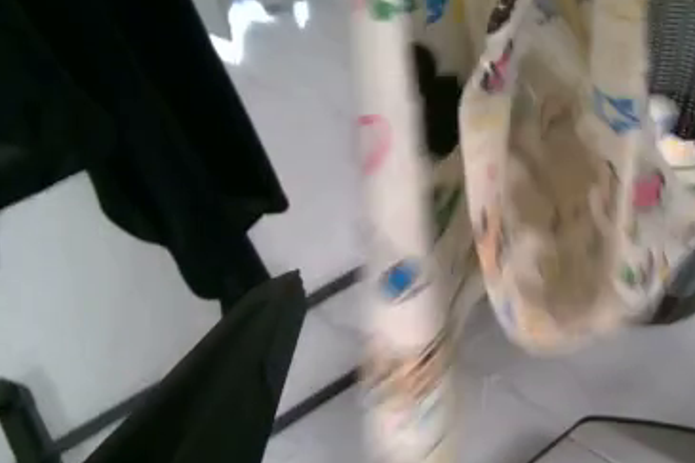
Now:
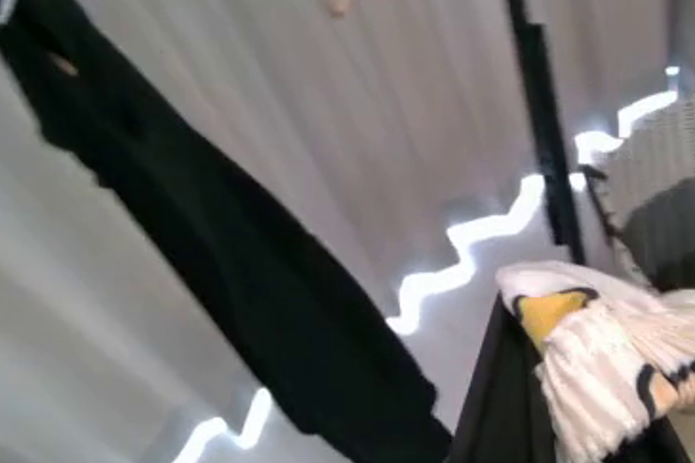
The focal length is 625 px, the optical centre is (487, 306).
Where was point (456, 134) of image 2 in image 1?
out of view
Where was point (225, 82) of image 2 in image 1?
out of view
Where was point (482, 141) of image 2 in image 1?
out of view
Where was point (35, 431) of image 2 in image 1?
out of view
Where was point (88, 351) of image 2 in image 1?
out of view
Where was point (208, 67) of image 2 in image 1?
out of view
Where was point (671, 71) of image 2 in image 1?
out of view
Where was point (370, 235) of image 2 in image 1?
out of view
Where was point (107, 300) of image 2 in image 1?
out of view
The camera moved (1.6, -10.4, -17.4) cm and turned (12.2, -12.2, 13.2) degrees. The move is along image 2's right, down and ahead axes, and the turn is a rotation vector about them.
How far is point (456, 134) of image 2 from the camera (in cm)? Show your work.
In image 1: out of view, so can't triangulate
Depth by eye ≈ 139.6 cm
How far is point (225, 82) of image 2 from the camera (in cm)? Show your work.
In image 1: out of view, so can't triangulate
Depth by eye ≈ 104.9 cm
